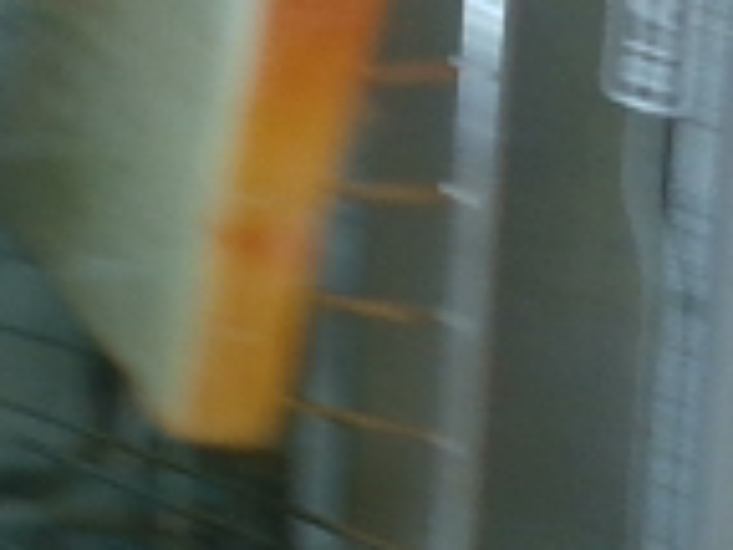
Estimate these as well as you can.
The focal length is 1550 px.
I'd like the distance from the camera to the spot at (262, 364). A rough figure will do.
=> 26cm
I'd like the distance from the camera to the spot at (414, 196). A rough figure will do.
=> 24cm
I'd like the distance from the camera to the spot at (715, 22). A rough figure will do.
=> 25cm
I'd like the distance from the camera to the spot at (302, 53). A rough figure will do.
=> 24cm
